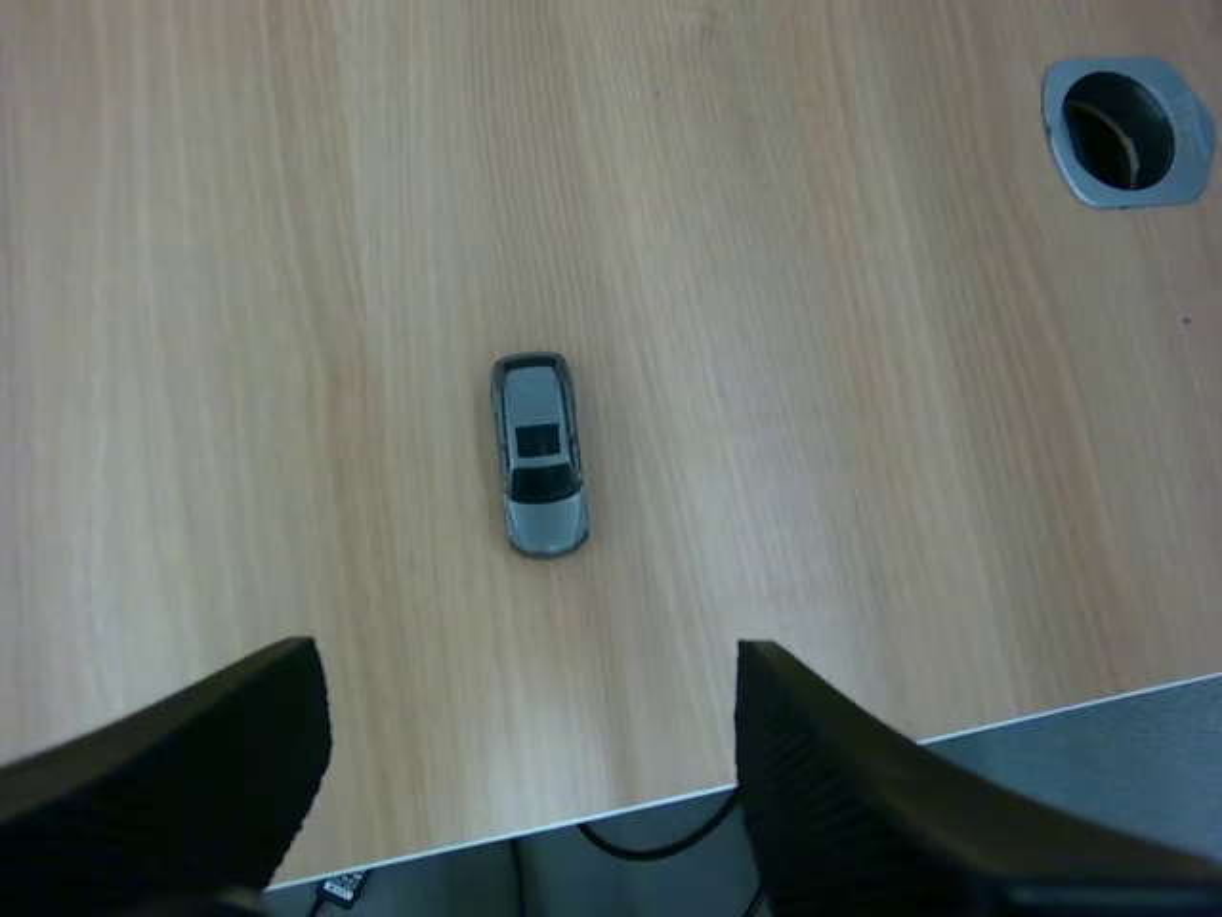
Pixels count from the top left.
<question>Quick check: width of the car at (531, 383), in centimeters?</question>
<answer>2.5</answer>
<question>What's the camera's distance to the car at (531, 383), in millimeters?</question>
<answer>236</answer>
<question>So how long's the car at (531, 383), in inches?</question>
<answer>2.6</answer>
